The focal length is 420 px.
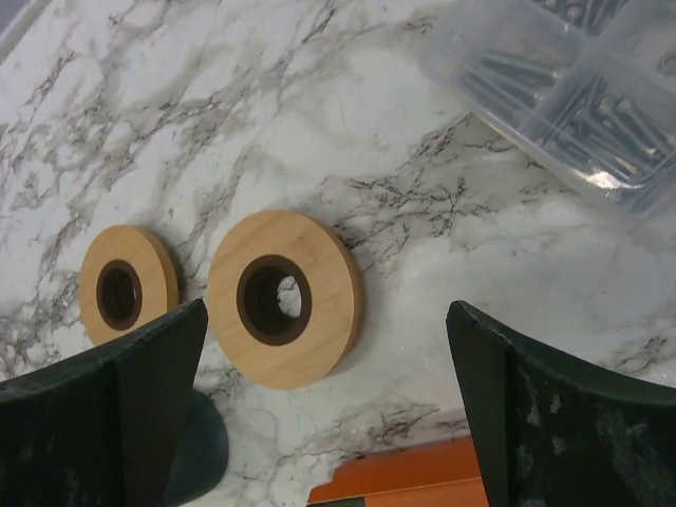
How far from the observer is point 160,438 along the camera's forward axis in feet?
0.37

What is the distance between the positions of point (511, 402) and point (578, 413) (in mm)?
27

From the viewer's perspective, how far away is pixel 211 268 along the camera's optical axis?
0.30 m

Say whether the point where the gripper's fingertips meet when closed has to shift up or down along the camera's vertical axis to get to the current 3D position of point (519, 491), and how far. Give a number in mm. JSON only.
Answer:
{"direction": "down", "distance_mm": 33}

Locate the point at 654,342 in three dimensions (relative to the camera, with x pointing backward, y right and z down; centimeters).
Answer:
(-20.2, 15.5, 4.3)

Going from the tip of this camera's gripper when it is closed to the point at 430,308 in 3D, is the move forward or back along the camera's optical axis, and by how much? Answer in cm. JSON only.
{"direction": "forward", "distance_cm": 10.4}

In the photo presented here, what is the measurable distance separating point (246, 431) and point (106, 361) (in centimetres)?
25.9

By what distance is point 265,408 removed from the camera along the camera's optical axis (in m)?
0.31

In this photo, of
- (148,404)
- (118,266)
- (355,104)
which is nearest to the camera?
(148,404)

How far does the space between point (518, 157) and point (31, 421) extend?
23.5 cm

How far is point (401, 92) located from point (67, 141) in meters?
0.37

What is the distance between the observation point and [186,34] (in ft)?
1.13

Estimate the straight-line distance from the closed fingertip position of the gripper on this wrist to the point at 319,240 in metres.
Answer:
0.11

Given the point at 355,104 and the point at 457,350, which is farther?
the point at 355,104

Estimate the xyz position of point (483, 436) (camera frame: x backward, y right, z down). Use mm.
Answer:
(-113, 39, 50)

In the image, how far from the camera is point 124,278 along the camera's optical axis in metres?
0.36

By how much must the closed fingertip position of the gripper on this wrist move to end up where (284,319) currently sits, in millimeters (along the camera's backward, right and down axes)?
(-147, -35, 25)

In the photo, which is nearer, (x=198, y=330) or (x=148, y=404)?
(x=148, y=404)

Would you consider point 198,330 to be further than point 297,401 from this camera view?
No

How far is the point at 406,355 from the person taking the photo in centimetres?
26.1

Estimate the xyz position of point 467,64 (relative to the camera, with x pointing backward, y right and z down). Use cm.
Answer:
(-24.0, 7.3, -11.2)

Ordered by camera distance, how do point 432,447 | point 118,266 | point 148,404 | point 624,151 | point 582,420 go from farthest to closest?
1. point 118,266
2. point 432,447
3. point 624,151
4. point 148,404
5. point 582,420

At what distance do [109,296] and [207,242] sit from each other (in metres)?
0.11

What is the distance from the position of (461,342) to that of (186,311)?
8.9 cm

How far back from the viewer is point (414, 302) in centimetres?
25.8

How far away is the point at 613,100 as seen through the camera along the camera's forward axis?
20.3cm

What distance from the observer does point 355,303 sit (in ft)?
0.82
